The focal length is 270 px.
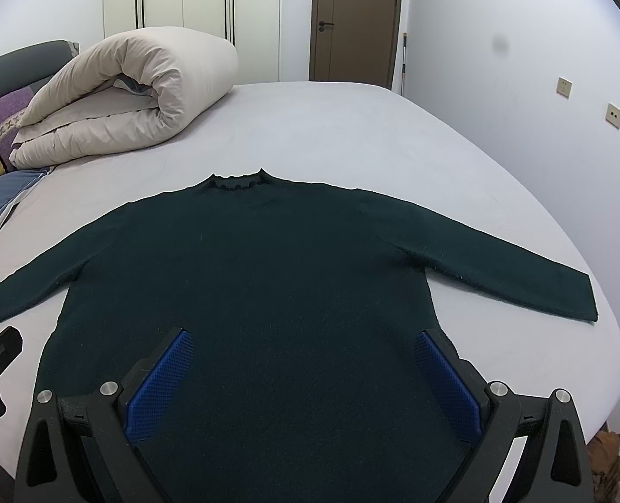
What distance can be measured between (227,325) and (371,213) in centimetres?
25.1

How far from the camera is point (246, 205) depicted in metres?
0.39

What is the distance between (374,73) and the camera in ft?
7.49

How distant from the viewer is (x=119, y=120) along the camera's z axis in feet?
1.78

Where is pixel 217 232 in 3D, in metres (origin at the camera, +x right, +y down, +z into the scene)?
(-0.120, -0.025, 0.337)

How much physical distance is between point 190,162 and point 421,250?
0.50 m

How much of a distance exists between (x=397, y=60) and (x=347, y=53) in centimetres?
54.3

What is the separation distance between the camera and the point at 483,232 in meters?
0.36

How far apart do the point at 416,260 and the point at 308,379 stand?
19.4 centimetres

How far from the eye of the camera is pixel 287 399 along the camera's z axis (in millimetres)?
188

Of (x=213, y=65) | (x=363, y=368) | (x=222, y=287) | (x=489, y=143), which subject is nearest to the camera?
(x=363, y=368)

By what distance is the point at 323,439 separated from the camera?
0.543 ft

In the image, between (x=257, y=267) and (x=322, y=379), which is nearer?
(x=322, y=379)

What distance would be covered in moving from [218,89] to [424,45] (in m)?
2.10

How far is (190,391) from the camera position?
0.18 metres

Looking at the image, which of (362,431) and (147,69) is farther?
(147,69)

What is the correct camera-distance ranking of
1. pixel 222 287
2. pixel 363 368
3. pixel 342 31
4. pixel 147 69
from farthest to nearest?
pixel 342 31 → pixel 147 69 → pixel 222 287 → pixel 363 368

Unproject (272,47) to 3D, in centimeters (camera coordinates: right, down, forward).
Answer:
(-32.0, -181.4, 186.2)

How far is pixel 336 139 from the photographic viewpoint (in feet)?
2.04

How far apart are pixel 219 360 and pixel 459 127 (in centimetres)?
217.3

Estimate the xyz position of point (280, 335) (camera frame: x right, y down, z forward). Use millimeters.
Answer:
(-27, 75, 231)

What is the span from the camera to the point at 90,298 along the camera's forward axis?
9.59 inches

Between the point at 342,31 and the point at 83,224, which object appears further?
the point at 342,31
